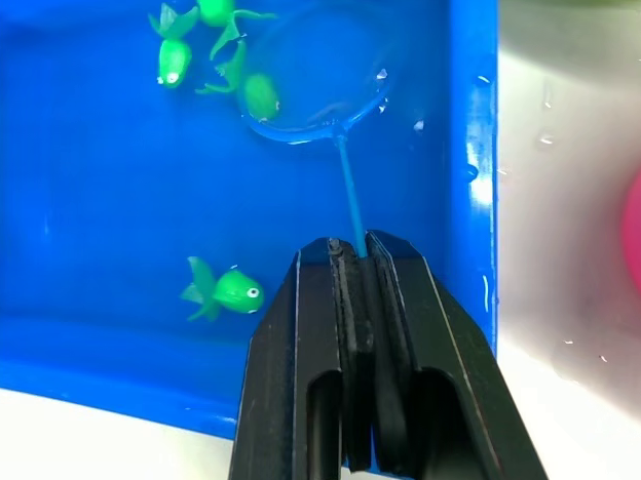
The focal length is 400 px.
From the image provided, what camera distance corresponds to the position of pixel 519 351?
0.16 meters

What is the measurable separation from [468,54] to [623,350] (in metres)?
0.13

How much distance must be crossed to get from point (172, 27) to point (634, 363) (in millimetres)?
240

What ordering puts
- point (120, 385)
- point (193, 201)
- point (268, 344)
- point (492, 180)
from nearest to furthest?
point (268, 344) → point (492, 180) → point (120, 385) → point (193, 201)

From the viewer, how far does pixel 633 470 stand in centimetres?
14.7

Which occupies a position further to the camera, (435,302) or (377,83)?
(377,83)

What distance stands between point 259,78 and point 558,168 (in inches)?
5.09

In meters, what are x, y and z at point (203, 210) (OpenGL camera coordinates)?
(-0.052, 0.013, -0.180)

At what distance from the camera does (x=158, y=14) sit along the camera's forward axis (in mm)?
187

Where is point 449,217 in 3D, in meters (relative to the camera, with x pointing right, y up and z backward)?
(0.030, 0.005, -0.094)

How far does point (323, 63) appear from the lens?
0.15 meters

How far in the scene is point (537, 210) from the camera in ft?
0.54

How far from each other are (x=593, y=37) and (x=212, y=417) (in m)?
0.20

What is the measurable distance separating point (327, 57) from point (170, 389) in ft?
0.42

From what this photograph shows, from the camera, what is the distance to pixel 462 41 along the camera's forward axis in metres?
0.09

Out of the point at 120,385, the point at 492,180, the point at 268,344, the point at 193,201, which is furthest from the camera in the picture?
the point at 193,201

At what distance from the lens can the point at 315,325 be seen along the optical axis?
0.202 ft

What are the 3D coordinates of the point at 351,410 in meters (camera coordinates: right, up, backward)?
(0.005, -0.026, -0.061)

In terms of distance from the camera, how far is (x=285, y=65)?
0.16 meters

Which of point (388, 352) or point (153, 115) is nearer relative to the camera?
point (388, 352)

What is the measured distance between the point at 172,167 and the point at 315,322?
0.493 ft

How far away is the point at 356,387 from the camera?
6.0cm

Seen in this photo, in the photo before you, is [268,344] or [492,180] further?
[492,180]
